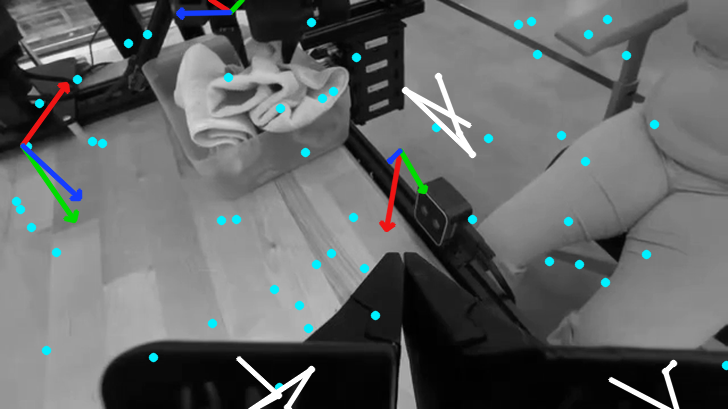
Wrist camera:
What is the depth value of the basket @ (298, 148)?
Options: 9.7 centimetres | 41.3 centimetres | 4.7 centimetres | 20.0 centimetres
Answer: 41.3 centimetres
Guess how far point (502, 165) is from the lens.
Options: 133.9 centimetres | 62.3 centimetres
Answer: 133.9 centimetres
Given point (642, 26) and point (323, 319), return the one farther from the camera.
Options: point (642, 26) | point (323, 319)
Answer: point (642, 26)
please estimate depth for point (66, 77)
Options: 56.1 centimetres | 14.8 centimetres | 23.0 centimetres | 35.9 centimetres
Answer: 56.1 centimetres
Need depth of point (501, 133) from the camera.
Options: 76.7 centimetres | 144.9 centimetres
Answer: 144.9 centimetres
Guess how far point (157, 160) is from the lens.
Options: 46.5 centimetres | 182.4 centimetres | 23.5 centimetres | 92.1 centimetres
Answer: 46.5 centimetres
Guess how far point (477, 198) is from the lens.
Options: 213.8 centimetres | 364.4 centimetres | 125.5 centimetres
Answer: 125.5 centimetres
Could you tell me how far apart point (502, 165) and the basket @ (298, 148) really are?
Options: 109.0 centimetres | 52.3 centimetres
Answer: 109.0 centimetres
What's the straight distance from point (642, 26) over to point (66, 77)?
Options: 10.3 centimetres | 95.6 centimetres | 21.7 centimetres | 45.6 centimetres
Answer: 95.6 centimetres
